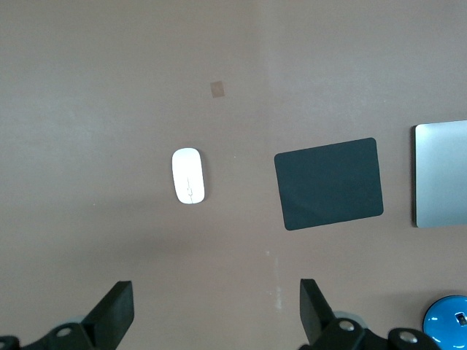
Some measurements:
Which way, and how far, should the hand shift sideways to be centered on the white mouse, in centimeters? A rough figure will do. Spell it out.
nine centimetres to the left

Estimate how much forward motion is left before the fingertips draw even with the white mouse. Report lengths in centimeters. A rough figure will do. Spell it out.
forty centimetres

On the wrist camera, does the arm need to shift up or down to be pointed dead at the white mouse?
up

